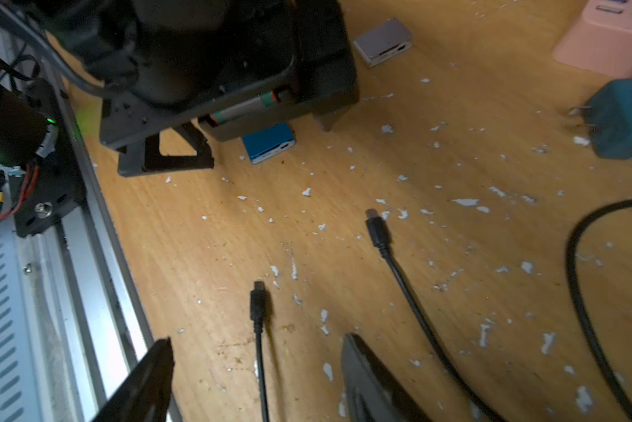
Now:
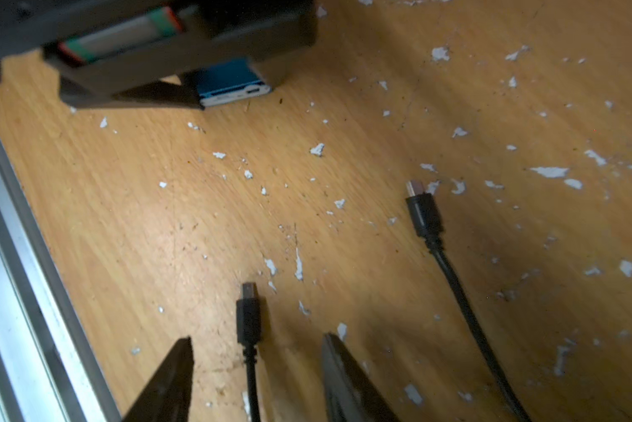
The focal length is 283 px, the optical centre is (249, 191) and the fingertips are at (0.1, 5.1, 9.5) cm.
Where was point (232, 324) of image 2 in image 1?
[247, 310]
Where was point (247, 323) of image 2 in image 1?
[256, 308]
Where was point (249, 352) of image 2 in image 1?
[257, 330]
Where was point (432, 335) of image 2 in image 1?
[388, 317]
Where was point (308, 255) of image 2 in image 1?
[300, 262]
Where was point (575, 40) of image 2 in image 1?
[477, 117]
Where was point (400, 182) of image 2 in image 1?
[362, 211]
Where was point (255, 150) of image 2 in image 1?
[266, 194]
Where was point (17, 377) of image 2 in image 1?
[99, 349]
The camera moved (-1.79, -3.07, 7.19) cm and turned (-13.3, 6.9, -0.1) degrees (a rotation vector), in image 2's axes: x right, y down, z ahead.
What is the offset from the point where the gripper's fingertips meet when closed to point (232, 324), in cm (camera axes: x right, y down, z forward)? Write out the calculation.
Match in image 1: (247, 310)
Lens distortion: small
Without the rotation = (247, 310) rotated by (13.3, -6.9, 0.1) degrees = (214, 239)
Shift in y = 239 - 324 = -85 px
Pixels from centre = 239 - 191 = 48 px
Depth = (focal length * move down - pixels from centre * move ahead) / shift = (283 * (-3.07) - 48 * 7.19) / (-85) = (-868.81 - 345.12) / (-85) = -1213.93 / (-85) = 14.3 cm
Right of the camera ~ -0.9 cm
Down from the camera ~ 6.2 cm
From the fingertips = (right, down, depth) - fingertips = (-0.9, 6.2, 14.3) - (0.1, 5.1, 9.5) = (-1.0, 1.1, 4.8) cm
Would the fingertips close on that exact spot? no
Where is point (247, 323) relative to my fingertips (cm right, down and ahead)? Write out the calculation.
Match in image 1: (256, 308)
Lens distortion: small
Without the rotation = (256, 308) rotated by (13.3, -6.9, 0.1) degrees = (222, 237)
Shift in y = 237 - 323 = -86 px
Pixels from centre = 237 - 191 = 46 px
Depth = (focal length * move down - pixels from centre * move ahead) / shift = (283 * (-3.07) - 46 * 7.19) / (-86) = (-868.81 - 330.74) / (-86) = -1199.55 / (-86) = 13.9 cm
Right of the camera ~ -0.1 cm
Down from the camera ~ 6.1 cm
From the fingertips = (right, down, depth) - fingertips = (-0.1, 6.1, 13.9) - (0.1, 5.1, 9.5) = (-0.2, 1.0, 4.4) cm
Would the fingertips close on that exact spot? no
